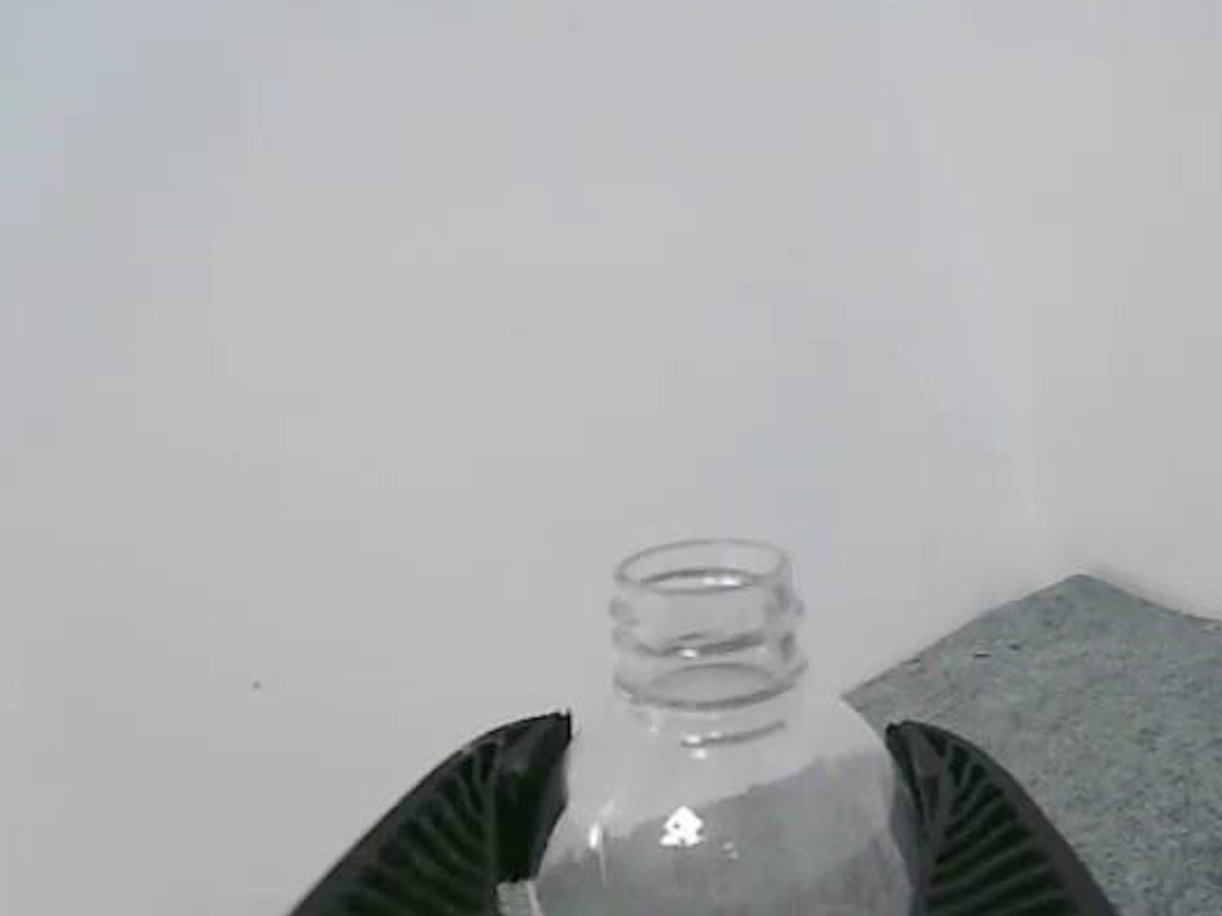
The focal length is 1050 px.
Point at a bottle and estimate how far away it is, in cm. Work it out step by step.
Position in the image: (720, 889)
Opposite edges: (564, 813), (907, 813)
Size in pixels = 907 - 564 = 343 px
Actual size ≈ 3.7 cm
Depth = focal length * actual size / size in pixels = 1050 * 3.7 / 343 = 11.3 cm
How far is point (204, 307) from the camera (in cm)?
42.8
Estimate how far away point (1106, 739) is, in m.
0.471
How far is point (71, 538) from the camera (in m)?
0.410
